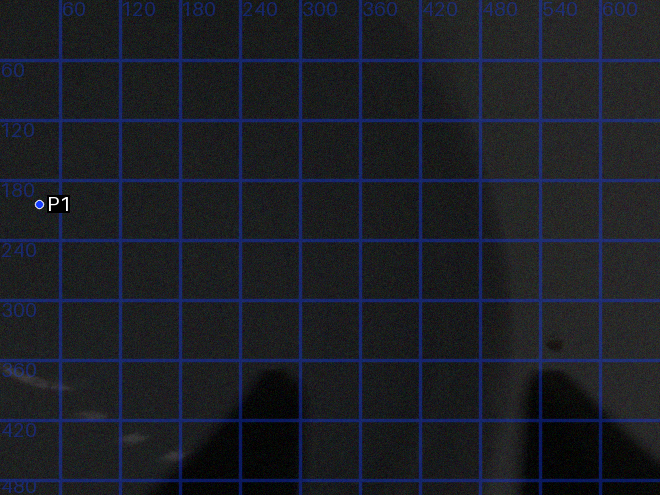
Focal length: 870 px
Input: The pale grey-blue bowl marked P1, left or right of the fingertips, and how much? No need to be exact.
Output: Left: 0.07 meters.
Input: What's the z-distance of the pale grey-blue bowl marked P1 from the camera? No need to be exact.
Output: ~0.17 meters.
